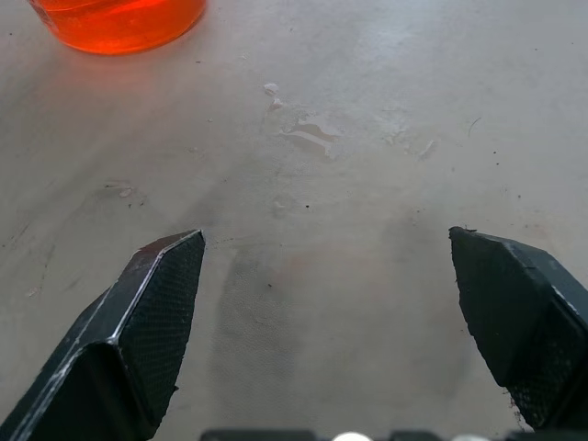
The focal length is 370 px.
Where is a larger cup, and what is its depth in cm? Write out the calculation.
Location: (118, 20)
Edge pixels: (48, 28), (190, 28)
Span in the image = 190 − 48 = 142 px
Actual span ≈ 6.0 cm
Depth = focal length × actual span / span in the image = 370 × 6.0 / 142 = 15.6 cm
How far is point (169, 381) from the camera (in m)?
0.07
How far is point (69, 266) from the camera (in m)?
0.11
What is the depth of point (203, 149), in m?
0.14
